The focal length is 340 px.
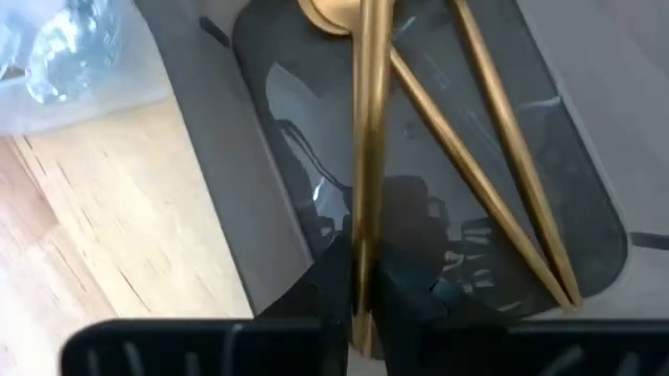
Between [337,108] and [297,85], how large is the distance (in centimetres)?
2.1

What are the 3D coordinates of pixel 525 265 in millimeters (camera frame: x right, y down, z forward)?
(75, 30, 131)

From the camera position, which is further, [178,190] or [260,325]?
[178,190]

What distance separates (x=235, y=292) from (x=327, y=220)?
55mm

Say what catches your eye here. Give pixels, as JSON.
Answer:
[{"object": "dark bin", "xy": [261, 209]}, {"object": "gold spoon", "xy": [368, 125]}]

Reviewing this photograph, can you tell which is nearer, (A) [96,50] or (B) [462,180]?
(B) [462,180]

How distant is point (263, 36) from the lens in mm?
150

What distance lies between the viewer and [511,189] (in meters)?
0.133

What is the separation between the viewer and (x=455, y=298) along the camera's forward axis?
0.066 meters

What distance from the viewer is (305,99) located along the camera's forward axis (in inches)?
5.75

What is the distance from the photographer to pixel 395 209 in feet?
0.453

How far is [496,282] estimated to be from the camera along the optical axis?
13.2cm

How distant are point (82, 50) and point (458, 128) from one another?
0.181 meters

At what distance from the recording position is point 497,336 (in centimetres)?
4.2

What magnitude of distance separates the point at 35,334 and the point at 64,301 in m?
0.024

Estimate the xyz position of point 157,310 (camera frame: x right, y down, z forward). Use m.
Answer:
(-0.083, 0.058, 0.160)

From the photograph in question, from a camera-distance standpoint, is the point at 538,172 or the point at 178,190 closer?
the point at 538,172

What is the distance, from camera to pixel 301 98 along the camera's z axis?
0.481 ft
